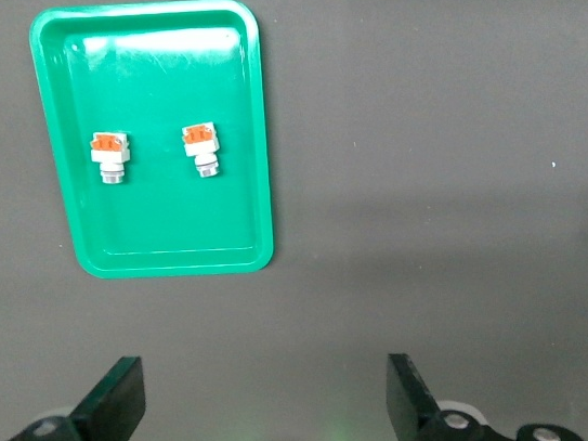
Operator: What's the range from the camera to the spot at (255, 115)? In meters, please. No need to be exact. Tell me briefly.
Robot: About 0.50 m from the camera.
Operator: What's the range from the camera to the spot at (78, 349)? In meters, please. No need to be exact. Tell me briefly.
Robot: About 0.63 m from the camera.
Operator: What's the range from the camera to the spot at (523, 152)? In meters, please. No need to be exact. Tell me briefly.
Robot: About 0.54 m from the camera.
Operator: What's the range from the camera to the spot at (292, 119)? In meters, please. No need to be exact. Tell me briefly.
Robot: About 0.53 m from the camera.
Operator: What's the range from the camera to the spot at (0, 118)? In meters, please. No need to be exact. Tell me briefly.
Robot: About 0.53 m from the camera.
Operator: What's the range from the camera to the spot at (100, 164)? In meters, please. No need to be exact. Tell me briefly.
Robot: About 0.55 m from the camera.
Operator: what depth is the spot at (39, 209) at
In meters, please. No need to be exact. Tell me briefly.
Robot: Depth: 0.57 m.
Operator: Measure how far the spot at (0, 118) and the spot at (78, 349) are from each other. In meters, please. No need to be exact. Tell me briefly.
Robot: 0.34 m
